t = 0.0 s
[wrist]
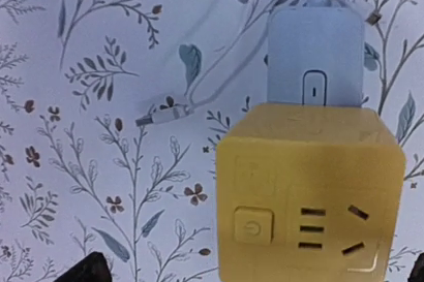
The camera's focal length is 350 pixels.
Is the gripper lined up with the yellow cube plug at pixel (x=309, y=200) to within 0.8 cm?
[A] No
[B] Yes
[A] No
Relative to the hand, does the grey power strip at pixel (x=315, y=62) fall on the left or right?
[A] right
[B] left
[A] right
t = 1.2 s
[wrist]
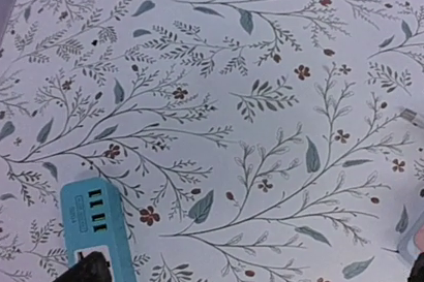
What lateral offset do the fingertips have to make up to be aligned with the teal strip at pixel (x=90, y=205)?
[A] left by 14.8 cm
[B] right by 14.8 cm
[A] left by 14.8 cm
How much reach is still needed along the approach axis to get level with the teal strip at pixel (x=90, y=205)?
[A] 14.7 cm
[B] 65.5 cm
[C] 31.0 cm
[A] 14.7 cm
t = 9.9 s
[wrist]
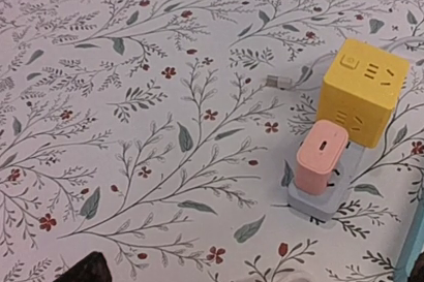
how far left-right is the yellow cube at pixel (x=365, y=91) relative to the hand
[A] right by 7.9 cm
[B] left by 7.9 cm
[A] right by 7.9 cm
